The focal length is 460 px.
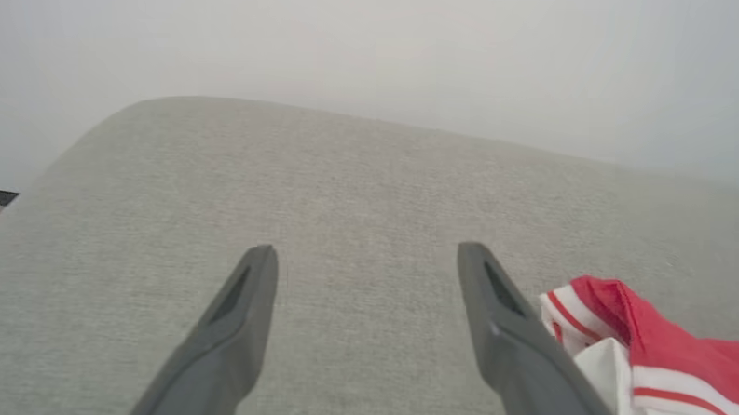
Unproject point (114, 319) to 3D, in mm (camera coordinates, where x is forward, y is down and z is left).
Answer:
(241, 58, 133)

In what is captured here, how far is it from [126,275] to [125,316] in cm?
3.1

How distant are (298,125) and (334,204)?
13.5cm

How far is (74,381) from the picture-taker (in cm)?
21.3

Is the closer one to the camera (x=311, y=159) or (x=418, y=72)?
(x=311, y=159)

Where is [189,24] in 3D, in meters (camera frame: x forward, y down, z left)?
(0.596, -0.245, 0.241)

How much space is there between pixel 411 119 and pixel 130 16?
0.406 meters

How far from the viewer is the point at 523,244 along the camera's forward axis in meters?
0.319

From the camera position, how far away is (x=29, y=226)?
29.6 centimetres

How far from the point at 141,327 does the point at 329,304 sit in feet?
0.319

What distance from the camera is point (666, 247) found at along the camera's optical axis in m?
0.343

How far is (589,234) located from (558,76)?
34.8 centimetres

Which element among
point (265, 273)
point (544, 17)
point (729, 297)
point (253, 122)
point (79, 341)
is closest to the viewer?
point (265, 273)

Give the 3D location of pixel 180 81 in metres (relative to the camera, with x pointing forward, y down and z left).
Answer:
(0.649, -0.183, 0.273)

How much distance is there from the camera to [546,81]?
615mm

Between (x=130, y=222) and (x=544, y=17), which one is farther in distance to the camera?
(x=544, y=17)

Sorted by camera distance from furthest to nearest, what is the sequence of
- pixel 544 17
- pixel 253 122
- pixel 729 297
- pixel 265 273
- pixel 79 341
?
pixel 544 17
pixel 253 122
pixel 729 297
pixel 79 341
pixel 265 273

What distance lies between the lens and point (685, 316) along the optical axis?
0.945 ft

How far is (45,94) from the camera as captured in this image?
2.220ft

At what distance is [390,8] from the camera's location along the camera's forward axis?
22.28 inches

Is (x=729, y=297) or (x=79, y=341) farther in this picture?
(x=729, y=297)

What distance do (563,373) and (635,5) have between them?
0.627 meters

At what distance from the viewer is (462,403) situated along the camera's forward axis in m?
0.225
